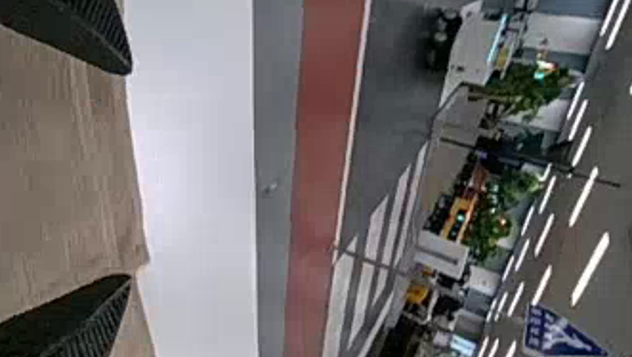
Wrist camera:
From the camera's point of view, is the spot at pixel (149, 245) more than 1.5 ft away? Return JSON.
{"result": false}
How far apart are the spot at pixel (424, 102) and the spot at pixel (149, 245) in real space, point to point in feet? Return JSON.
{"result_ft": 17.9}
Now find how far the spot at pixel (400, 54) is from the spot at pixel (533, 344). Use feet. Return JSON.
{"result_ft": 8.4}
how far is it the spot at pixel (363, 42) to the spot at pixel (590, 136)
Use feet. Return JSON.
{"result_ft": 26.3}
